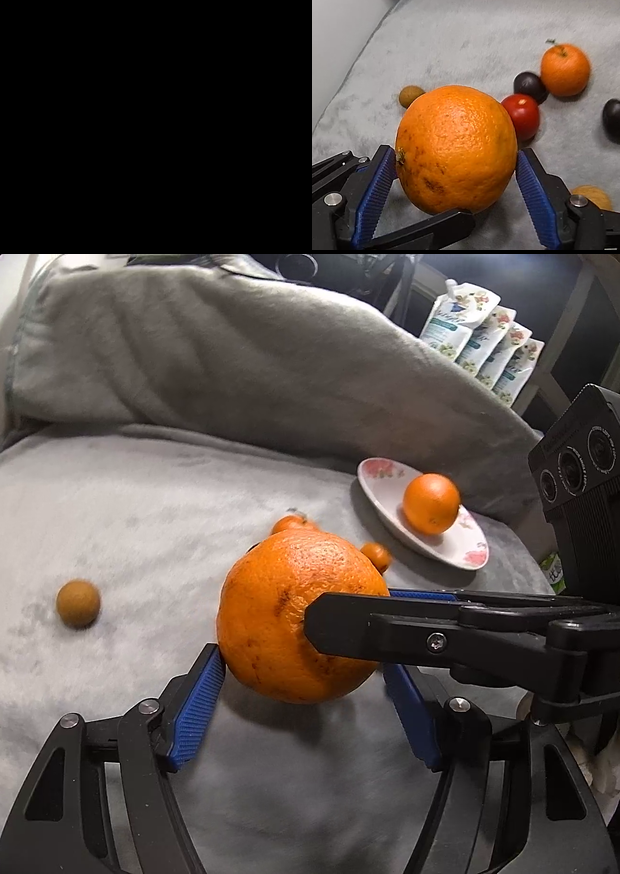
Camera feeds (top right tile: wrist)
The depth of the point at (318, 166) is 17.0 centimetres.
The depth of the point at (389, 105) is 26.9 centimetres.
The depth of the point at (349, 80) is 35.8 centimetres.
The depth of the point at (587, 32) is 17.5 centimetres.
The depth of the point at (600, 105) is 15.0 centimetres.
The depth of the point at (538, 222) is 8.6 centimetres.
